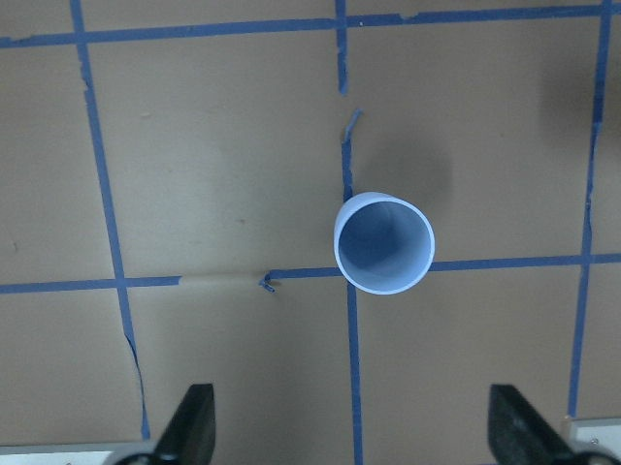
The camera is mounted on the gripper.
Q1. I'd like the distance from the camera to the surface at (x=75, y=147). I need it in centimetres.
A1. From the viewpoint of this photo, the surface at (x=75, y=147) is 43 cm away.

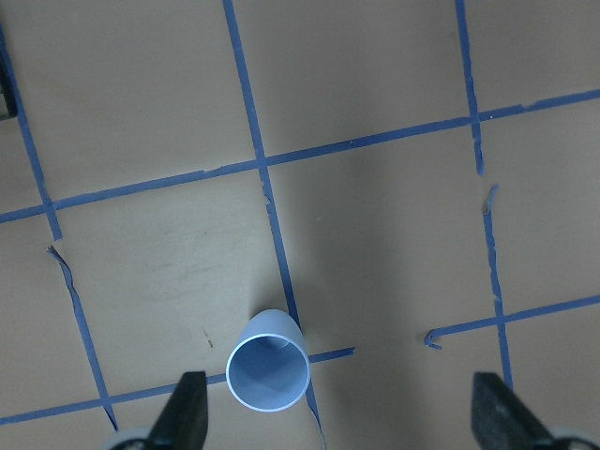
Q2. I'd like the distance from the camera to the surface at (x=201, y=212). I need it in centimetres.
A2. From the viewpoint of this photo, the surface at (x=201, y=212) is 48 cm away.

